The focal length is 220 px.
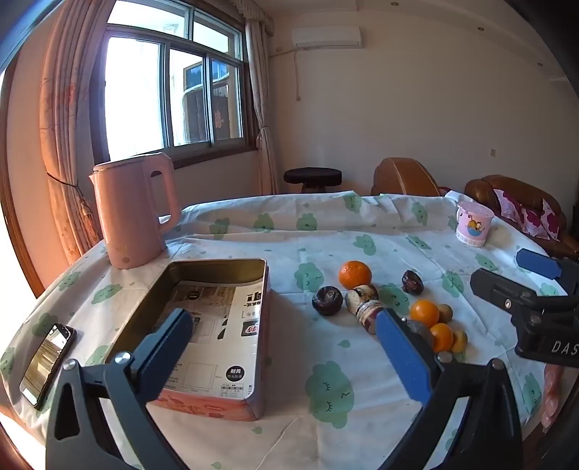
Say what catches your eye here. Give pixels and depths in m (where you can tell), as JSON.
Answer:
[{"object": "open rectangular tin", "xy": [213, 336], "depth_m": 0.233}, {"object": "pink kettle", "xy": [133, 213], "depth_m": 0.352}, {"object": "phone", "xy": [46, 363]}]

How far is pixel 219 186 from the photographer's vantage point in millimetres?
1777

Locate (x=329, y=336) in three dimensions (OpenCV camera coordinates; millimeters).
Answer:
(51, 99, 228)

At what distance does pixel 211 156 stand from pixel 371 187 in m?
1.798

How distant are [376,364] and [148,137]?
1577 millimetres

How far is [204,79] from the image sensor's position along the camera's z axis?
4.633 ft

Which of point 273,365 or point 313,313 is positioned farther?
point 313,313

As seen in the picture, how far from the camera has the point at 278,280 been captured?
12.89 inches

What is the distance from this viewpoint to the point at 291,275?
33.5 centimetres

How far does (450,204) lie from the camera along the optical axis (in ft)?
1.565

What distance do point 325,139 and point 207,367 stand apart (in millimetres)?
2587

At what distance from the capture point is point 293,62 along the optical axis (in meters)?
1.930

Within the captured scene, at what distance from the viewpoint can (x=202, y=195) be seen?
159.0cm

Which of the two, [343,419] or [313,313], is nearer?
[343,419]

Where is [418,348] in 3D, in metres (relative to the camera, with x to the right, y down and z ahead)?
(0.052, 0.039, 0.067)

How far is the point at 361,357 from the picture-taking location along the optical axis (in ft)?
0.649

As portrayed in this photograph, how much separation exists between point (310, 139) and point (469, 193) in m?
1.989

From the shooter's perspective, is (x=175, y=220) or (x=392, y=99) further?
(x=392, y=99)
